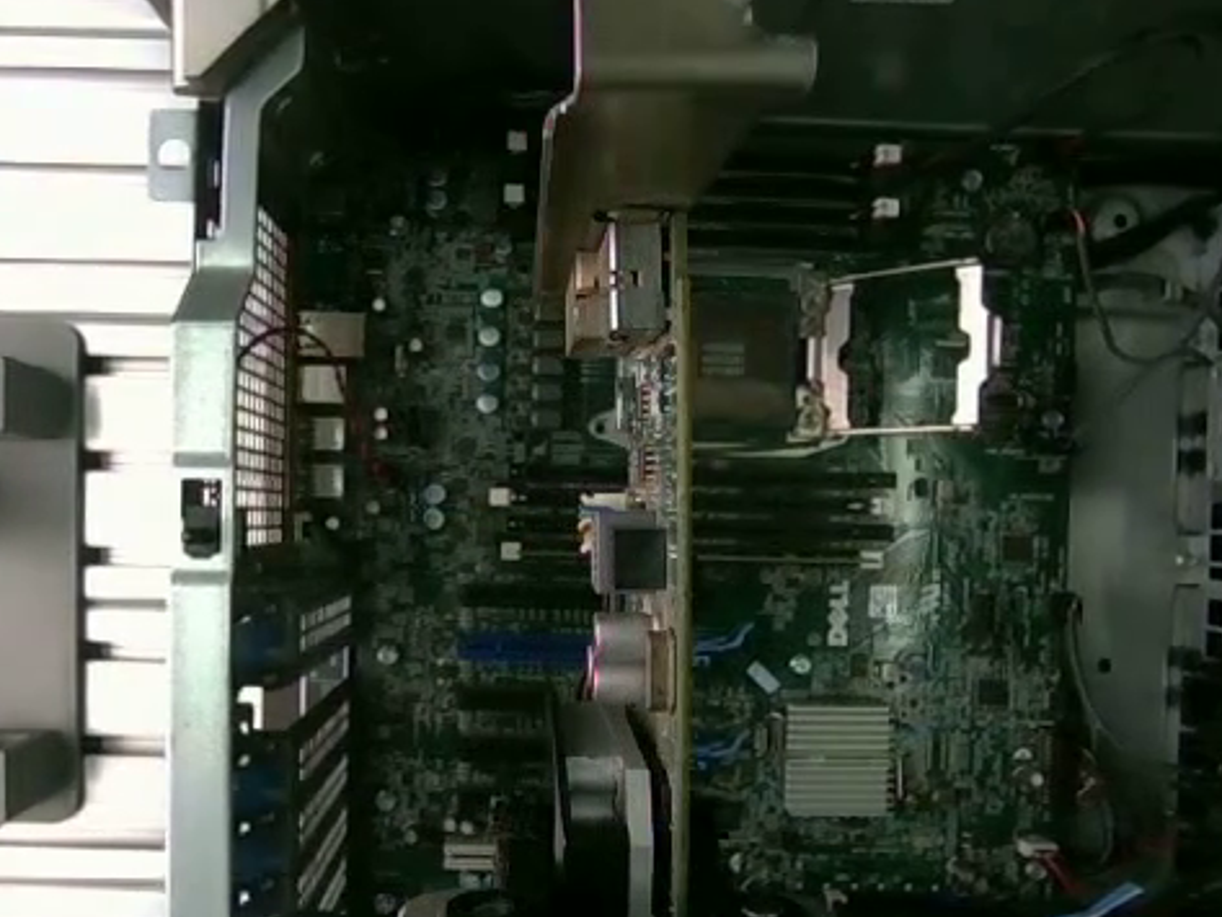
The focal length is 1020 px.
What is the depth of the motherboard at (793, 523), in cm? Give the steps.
Physical span ≈ 29.7 cm
Opposite edges: (327, 535), (1066, 517)
Span in pixels = √((1066 − 327)² + (535 − 517)²) = 739 px
Depth = focal length × physical span / span in pixels = 1020 × 29.7 / 739 = 41.0 cm
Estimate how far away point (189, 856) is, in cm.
25.6
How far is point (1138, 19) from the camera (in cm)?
30.6
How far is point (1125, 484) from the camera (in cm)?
42.2
